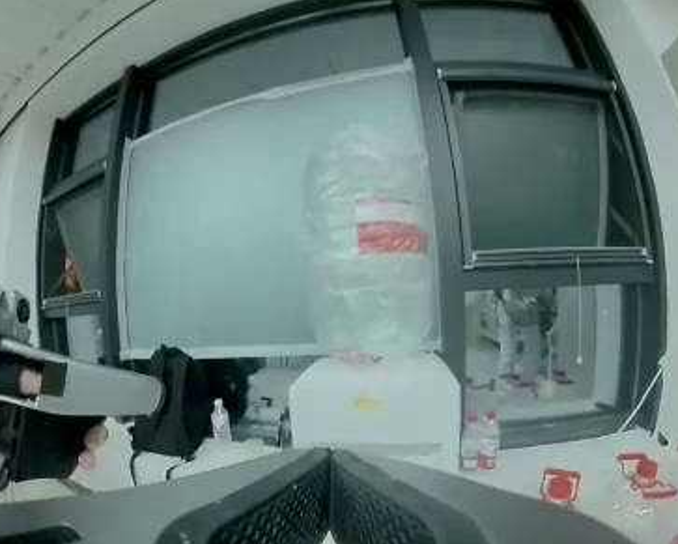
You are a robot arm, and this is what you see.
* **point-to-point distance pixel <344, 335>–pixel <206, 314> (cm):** 102
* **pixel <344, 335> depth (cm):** 51
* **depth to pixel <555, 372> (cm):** 106
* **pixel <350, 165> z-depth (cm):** 52
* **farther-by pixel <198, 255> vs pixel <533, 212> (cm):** 25
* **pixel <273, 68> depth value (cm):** 139
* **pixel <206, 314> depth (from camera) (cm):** 128
